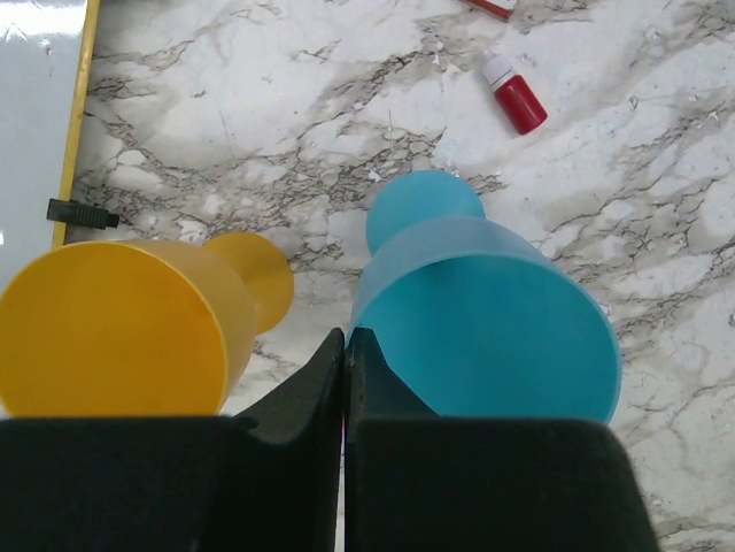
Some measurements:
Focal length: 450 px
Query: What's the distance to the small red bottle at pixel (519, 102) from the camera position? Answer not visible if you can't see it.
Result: 286 mm
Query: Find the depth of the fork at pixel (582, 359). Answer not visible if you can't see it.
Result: not visible
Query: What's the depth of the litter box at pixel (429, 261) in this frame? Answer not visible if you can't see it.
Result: not visible
